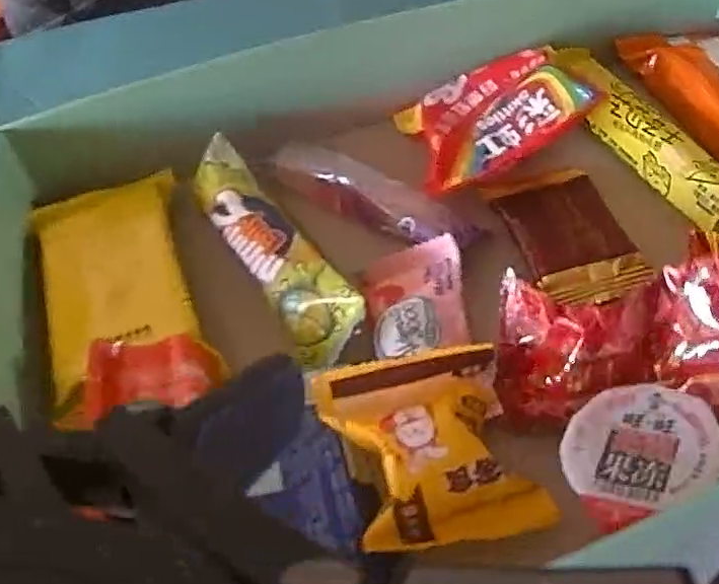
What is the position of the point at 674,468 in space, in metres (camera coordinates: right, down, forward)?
(0.091, 0.055, 0.207)

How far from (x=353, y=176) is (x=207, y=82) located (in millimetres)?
76

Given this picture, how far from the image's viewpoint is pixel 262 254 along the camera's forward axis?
0.910ft

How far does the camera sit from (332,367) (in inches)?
10.15

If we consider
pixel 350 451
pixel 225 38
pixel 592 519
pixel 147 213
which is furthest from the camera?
pixel 225 38

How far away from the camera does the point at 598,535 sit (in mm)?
222

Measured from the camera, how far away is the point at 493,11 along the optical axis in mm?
325

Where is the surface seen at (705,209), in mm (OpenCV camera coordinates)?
(138, -31, 279)

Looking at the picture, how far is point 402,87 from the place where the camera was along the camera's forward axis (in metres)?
0.340

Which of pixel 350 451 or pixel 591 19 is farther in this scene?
pixel 591 19

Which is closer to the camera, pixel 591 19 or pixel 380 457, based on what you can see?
pixel 380 457

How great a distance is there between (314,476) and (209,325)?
82mm

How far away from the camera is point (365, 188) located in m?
0.304

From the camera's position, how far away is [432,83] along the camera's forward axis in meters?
0.343

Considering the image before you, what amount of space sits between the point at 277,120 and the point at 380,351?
0.128 metres

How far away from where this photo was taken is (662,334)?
230mm

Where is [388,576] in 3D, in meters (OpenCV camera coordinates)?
(0.002, 0.026, 0.066)

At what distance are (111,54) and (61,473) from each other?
0.372m

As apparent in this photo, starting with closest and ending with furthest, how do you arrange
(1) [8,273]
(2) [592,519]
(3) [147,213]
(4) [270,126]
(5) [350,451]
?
1. (2) [592,519]
2. (5) [350,451]
3. (1) [8,273]
4. (3) [147,213]
5. (4) [270,126]

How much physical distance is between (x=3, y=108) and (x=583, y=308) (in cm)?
34.0

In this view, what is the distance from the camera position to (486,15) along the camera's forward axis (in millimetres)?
325

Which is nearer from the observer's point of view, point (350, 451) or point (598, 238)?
point (350, 451)
